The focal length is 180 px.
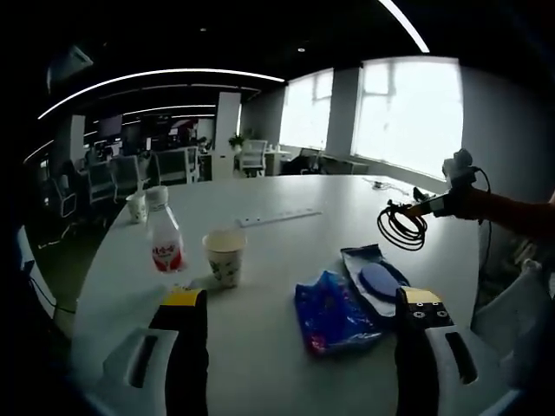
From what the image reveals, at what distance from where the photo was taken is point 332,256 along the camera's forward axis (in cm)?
39.7

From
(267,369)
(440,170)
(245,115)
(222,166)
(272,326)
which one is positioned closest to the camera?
(267,369)

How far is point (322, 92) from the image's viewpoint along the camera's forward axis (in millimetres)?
3135

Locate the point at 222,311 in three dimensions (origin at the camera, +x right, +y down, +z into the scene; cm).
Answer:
(-10.9, 14.6, 23.0)

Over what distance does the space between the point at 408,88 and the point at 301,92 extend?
259.7 centimetres

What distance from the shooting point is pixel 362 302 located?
0.264 m

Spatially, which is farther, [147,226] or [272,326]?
[272,326]

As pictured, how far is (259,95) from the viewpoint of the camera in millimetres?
4894

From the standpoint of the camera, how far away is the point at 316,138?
347.2 centimetres

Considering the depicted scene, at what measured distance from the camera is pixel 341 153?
2.988 meters

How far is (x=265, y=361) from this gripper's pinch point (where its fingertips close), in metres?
0.140

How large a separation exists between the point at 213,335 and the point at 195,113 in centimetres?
630.7

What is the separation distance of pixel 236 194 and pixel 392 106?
8.361 ft

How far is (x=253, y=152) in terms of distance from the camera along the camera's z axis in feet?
10.282

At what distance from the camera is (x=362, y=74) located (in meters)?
2.273

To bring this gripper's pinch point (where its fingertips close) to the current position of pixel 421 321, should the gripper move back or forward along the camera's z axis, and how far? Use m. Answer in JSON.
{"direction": "back", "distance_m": 0.061}

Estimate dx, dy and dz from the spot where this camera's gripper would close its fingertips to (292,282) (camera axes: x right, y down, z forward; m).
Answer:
(-0.003, 0.072, 0.189)

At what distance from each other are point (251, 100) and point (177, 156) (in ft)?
15.550

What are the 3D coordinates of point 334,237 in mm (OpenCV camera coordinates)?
(104, 65, 483)

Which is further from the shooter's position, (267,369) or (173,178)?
(173,178)

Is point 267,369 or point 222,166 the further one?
point 222,166

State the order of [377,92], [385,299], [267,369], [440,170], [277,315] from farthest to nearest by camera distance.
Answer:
1. [377,92]
2. [440,170]
3. [385,299]
4. [277,315]
5. [267,369]

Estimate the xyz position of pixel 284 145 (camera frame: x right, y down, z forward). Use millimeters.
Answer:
(-283, -1676, 4282)

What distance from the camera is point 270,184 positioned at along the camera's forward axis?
96.2 cm

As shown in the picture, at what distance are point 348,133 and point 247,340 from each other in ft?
10.297

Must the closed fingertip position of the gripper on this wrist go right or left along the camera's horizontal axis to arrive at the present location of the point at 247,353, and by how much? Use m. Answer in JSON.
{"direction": "left", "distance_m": 0.057}

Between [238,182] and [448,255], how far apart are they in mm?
990
